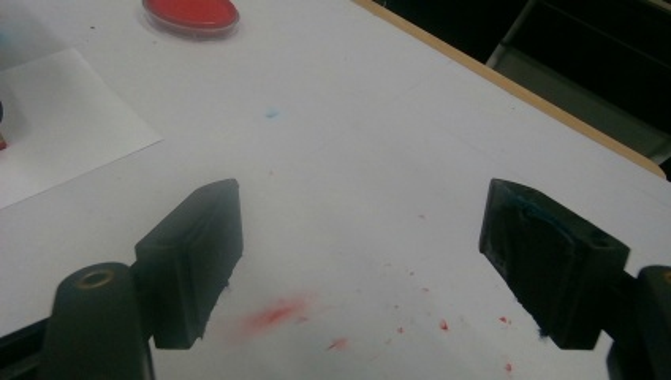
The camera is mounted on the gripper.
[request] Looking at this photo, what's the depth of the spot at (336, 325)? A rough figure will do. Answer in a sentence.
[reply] It's roughly 162 mm from the lens.
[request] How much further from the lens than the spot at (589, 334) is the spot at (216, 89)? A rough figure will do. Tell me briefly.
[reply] 186 mm farther.
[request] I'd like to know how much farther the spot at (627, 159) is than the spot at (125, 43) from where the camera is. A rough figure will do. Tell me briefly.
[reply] About 105 mm further away.
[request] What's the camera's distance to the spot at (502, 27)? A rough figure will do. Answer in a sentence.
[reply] The camera is 1507 mm from the spot at (502, 27).
